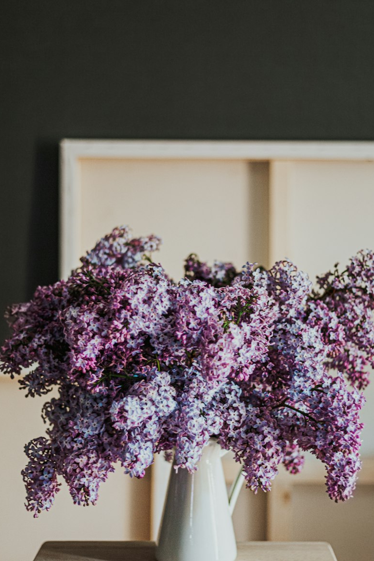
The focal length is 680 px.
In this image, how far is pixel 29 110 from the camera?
66.5 inches

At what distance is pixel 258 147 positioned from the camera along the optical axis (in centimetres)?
163

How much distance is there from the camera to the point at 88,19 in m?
1.69

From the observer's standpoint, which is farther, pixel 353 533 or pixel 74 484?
pixel 353 533

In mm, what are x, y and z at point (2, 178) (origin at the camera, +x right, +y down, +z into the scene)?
(-453, -251, 1686)

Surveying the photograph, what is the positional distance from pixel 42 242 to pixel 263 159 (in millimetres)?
575

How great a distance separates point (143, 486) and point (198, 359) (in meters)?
0.79

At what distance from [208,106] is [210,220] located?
11.1 inches

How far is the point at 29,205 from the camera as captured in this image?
168 cm

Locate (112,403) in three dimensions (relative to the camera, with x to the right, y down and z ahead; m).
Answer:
(-0.10, 0.17, 0.95)

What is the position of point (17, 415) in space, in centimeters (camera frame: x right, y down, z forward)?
(-41, 33, 165)

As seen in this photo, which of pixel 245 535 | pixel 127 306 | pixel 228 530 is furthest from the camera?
pixel 245 535

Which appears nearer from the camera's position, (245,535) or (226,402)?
(226,402)

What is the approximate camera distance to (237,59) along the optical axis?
1681mm

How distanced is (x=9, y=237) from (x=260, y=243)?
62cm

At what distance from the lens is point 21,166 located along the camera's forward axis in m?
1.68

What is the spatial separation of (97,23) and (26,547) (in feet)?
4.22

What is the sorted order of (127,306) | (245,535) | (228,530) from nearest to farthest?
(127,306), (228,530), (245,535)

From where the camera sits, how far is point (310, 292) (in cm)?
117

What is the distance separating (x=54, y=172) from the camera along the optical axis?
5.51 feet

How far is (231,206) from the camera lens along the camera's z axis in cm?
167

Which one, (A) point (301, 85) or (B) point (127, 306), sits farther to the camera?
(A) point (301, 85)

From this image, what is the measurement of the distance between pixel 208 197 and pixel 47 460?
841mm
